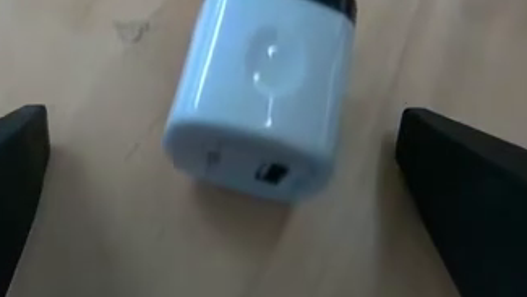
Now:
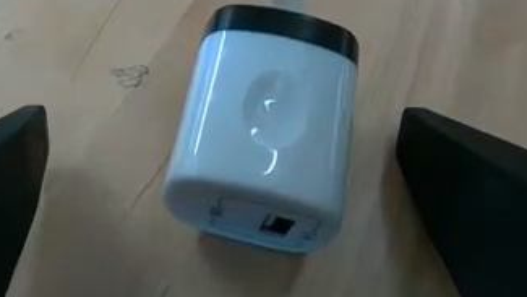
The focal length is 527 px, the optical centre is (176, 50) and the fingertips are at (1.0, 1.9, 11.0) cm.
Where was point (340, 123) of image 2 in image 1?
[336, 75]
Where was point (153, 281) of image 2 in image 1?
[146, 231]
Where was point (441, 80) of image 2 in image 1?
[429, 57]
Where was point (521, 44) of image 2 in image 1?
[505, 19]
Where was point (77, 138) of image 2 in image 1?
[76, 90]
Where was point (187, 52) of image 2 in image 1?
[188, 9]
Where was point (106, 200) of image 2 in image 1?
[103, 147]
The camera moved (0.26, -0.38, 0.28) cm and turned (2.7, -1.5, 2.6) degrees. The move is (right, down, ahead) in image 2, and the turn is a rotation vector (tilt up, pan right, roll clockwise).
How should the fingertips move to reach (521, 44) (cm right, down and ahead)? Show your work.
Same point in image 1: (505, 19)
Lens distortion: small
Corrected for the turn = (505, 19) rotated by (-2.7, 1.5, -2.6) degrees = (522, 28)
Parallax in y = 28 - 44 = -16 px
Pixels from centre = 28 - 50 = -22 px
Depth = (focal length * move down - pixels from centre * move ahead) / parallax = (527 * (-0.38) - (-22) * 0.28) / (-16) = (-200.26 - (-6.16)) / (-16) = -194.1 / (-16) = 12.1 cm
Right of the camera = (x - centre x) * depth / focal length = (521 - 176) * 12.1 / 527 = 7.9 cm
Down from the camera = (y - centre y) * depth / focal length = (44 - 50) * 12.1 / 527 = -0.1 cm
From the fingertips = (right, down, depth) - fingertips = (7.9, -0.1, 12.1) - (1.0, 1.9, 11.0) = (6.9, -2.0, 1.1) cm
Is that point where the fingertips would close? no
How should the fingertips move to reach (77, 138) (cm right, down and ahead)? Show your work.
Same point in image 1: (76, 90)
Lens distortion: small
Corrected for the turn = (76, 90) rotated by (-2.7, 1.5, -2.6) degrees = (92, 119)
Parallax in y = 119 - 138 = -19 px
Pixels from centre = 119 - 50 = 69 px
Depth = (focal length * move down - pixels from centre * move ahead) / parallax = (527 * (-0.38) - 69 * 0.28) / (-19) = (-200.26 - 19.32) / (-19) = -219.58 / (-19) = 11.6 cm
Right of the camera = (x - centre x) * depth / focal length = (77 - 176) * 11.6 / 527 = -2.2 cm
Down from the camera = (y - centre y) * depth / focal length = (138 - 50) * 11.6 / 527 = 1.9 cm
From the fingertips = (right, down, depth) - fingertips = (-2.2, 1.9, 11.6) - (1.0, 1.9, 11.0) = (-3.2, 0.0, 0.6) cm
Is that point where the fingertips would close? maybe
